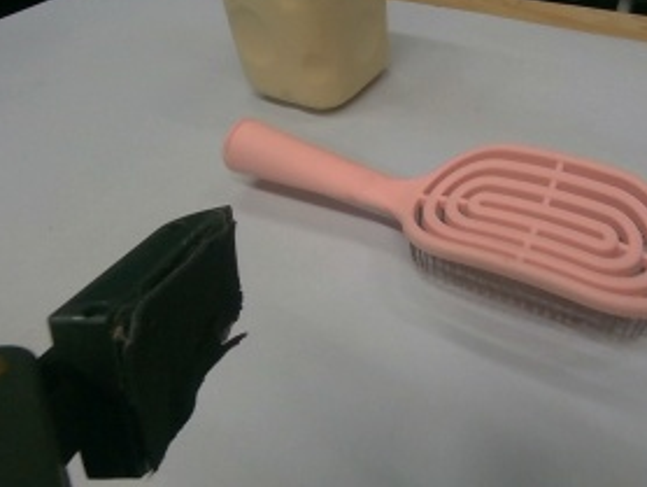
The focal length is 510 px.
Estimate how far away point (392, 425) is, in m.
0.181
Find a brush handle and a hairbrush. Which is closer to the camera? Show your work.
Brush handle: at (264, 154), depth ~ 25.7 cm
Hairbrush: at (538, 227), depth ~ 20.3 cm
Compare the depths: 20.3 < 25.7
Closer: hairbrush
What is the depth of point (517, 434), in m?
0.176
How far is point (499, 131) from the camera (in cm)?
30.7
